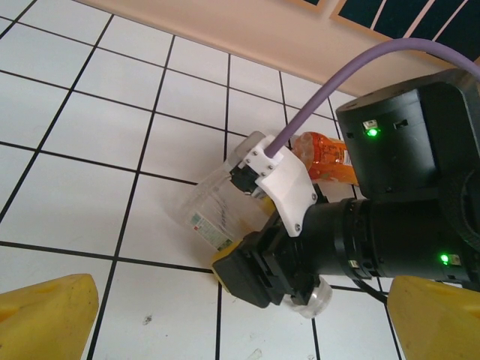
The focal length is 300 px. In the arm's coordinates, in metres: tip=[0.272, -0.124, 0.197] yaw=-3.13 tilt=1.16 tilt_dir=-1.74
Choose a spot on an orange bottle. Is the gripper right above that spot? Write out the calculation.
Orange bottle: pixel (322, 154)
Where the gripper would land: below the image
Error right in the image ~ 0.160 m
Error up in the image ~ 0.224 m
Image right, in the arm's axes = (cos(yaw), sin(yaw)) = (cos(-3.13), sin(-3.13)) = (-1.000, -0.012)
Image up, in the arm's axes = (-sin(yaw), cos(yaw)) = (0.012, -1.000)
Move = error right * image right + error up * image up = 0.160 * (-1.000, -0.012) + 0.224 * (0.012, -1.000) = (-0.157, -0.226) m
Goal = tip + move = (0.272, -0.124) + (-0.157, -0.226) = (0.115, -0.350) m
Length of the move = sqrt((-0.157)**2 + (-0.226)**2) = 0.275 m
Lined up (within 0.02 m)? 0.275 >= 0.02, so no
